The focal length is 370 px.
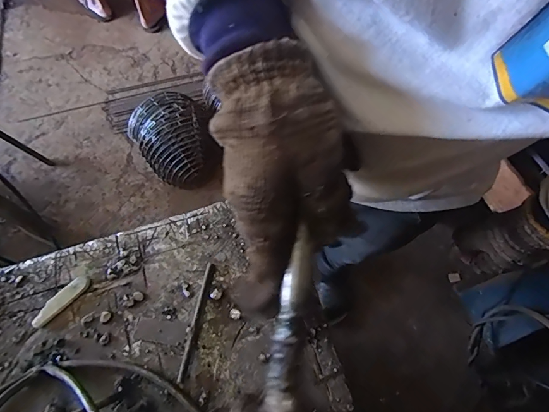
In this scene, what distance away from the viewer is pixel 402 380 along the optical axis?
1040 millimetres

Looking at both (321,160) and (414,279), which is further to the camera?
(414,279)

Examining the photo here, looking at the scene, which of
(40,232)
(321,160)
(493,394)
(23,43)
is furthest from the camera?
(23,43)

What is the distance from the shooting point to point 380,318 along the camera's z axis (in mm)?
1112

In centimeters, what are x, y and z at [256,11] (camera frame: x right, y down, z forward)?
(-1.1, -11.9, 22.5)

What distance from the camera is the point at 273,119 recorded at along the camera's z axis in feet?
0.685

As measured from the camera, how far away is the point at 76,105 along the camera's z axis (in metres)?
1.547

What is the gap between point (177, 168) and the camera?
1300 mm

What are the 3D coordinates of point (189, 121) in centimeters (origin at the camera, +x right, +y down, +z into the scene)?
(-29.3, -29.7, 131.1)

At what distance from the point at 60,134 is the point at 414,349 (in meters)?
1.503

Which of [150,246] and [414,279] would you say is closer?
[150,246]

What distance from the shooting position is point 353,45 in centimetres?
22.9

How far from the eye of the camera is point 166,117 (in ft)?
4.286

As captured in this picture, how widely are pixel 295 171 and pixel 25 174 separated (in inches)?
61.10

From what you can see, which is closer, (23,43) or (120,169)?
(120,169)

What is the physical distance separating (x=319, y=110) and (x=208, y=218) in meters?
0.146

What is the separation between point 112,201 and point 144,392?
120.3cm

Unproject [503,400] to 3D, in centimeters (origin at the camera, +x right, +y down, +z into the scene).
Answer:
(62.2, 52.9, 97.6)

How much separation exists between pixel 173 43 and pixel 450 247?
1.400 m

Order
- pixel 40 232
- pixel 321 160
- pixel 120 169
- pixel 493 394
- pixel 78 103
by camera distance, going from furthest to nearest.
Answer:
pixel 78 103 → pixel 120 169 → pixel 40 232 → pixel 493 394 → pixel 321 160

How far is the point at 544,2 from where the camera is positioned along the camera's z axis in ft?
0.503

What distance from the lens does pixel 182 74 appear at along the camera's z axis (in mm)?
1587

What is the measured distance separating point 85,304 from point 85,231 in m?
1.135
